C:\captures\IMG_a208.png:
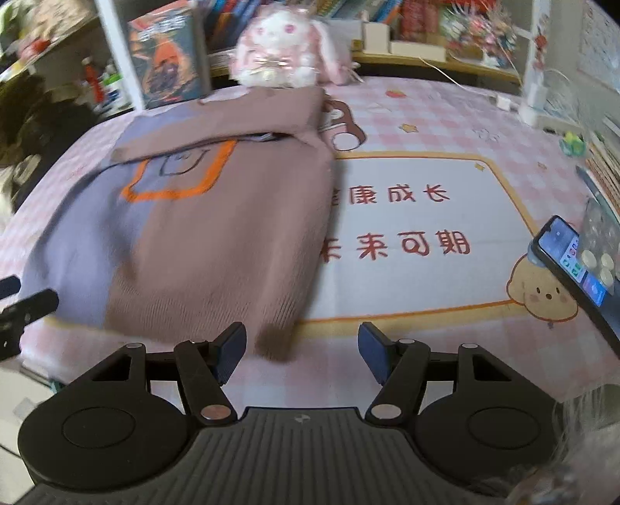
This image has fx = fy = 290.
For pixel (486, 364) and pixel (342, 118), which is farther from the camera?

Pixel (342, 118)

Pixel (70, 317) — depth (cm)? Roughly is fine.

21 cm

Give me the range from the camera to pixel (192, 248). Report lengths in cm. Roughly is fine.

23 cm

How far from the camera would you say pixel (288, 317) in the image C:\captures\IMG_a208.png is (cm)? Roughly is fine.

19 cm

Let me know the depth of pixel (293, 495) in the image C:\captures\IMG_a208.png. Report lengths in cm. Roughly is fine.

3 cm

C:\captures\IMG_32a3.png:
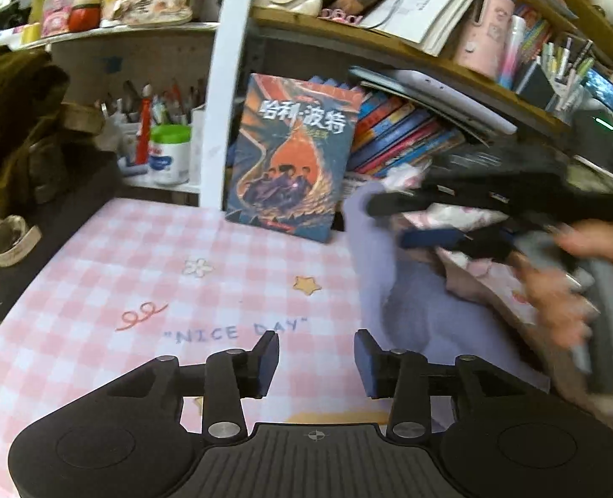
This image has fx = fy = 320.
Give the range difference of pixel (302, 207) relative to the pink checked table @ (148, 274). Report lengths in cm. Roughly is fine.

12 cm

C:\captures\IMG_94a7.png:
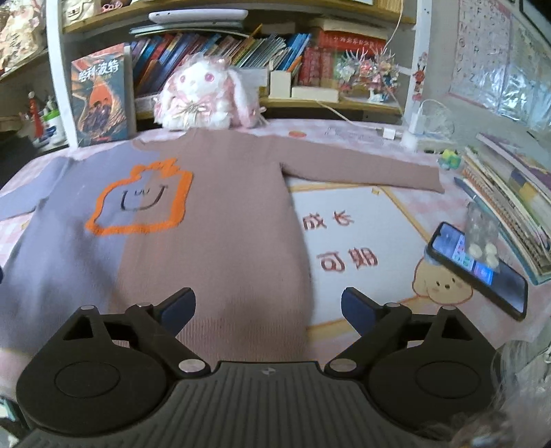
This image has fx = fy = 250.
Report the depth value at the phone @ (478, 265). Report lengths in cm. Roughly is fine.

22 cm

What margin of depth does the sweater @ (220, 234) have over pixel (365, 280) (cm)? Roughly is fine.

3 cm

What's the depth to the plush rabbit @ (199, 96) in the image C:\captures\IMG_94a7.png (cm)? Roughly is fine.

46 cm

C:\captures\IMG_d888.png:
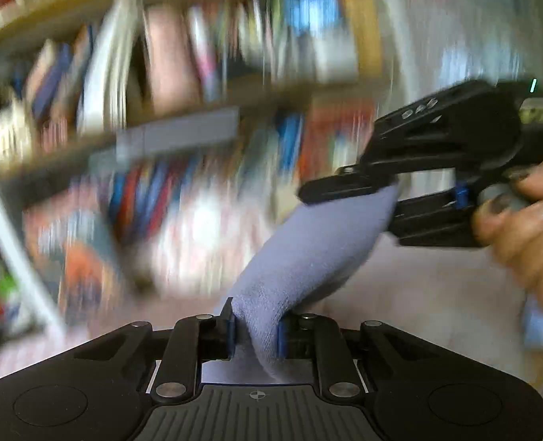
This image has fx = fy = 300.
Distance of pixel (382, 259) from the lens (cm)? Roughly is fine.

48 cm

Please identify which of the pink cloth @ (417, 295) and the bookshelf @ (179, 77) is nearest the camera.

The pink cloth

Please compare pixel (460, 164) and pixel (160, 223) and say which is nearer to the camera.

Pixel (460, 164)

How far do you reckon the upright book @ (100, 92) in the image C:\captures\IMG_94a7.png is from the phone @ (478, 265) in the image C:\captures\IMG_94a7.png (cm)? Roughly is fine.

75 cm

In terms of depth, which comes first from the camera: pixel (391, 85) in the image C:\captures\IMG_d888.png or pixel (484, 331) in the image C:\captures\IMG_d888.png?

Pixel (484, 331) in the image C:\captures\IMG_d888.png

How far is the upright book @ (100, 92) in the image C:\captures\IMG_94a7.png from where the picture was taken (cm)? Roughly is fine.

43 cm

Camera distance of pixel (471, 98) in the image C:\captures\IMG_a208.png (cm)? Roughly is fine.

42 cm

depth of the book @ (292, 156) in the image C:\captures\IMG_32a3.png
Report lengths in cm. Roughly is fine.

44 cm

